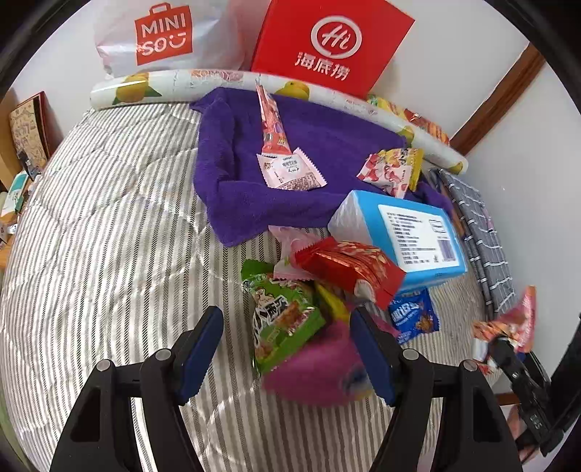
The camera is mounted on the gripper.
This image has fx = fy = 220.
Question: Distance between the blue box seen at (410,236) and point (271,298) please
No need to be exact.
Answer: 13cm

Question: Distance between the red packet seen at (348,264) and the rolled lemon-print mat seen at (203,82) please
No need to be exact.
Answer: 31cm

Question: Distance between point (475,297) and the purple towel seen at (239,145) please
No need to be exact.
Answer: 43cm

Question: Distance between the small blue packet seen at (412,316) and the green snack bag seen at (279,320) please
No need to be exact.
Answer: 15cm

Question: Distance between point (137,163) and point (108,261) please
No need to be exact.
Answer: 12cm

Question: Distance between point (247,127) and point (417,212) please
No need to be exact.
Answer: 23cm

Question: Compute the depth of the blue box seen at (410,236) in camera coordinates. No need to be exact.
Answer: 18cm

